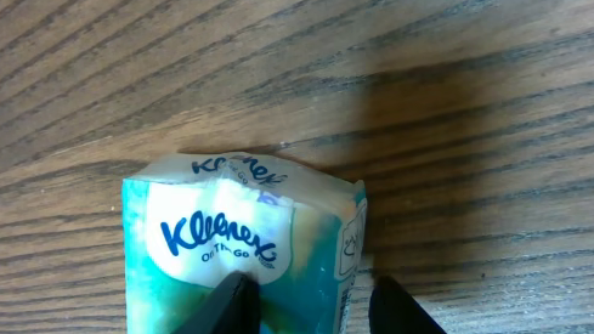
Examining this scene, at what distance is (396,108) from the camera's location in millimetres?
89

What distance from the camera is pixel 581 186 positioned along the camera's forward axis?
0.270 ft

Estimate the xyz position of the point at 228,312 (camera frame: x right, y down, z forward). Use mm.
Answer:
(-13, 28, 76)

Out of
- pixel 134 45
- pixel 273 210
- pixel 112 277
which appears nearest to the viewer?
pixel 273 210

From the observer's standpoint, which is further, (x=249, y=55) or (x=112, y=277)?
(x=112, y=277)

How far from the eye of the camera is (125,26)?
0.103m

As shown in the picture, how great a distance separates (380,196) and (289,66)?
3.8cm

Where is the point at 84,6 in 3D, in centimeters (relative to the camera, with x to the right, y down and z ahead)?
(-5.7, -4.3, 10.5)

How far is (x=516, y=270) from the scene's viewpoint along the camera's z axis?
0.298 ft

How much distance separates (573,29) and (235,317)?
89mm

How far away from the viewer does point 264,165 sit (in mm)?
95

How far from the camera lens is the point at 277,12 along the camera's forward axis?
9.1 centimetres

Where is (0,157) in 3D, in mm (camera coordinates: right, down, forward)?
(-94, -3, 127)

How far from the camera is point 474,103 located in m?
0.084

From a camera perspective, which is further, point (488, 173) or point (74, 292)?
point (74, 292)

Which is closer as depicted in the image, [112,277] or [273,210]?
[273,210]

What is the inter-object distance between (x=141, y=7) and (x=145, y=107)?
26mm

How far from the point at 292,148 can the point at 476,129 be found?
43 mm

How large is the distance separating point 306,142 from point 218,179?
0.078 feet

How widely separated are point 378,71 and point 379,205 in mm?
32

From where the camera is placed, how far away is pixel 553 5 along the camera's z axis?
0.246ft

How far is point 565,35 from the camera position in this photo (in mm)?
76

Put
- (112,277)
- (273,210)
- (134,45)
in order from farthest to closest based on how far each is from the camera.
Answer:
(112,277) > (134,45) > (273,210)
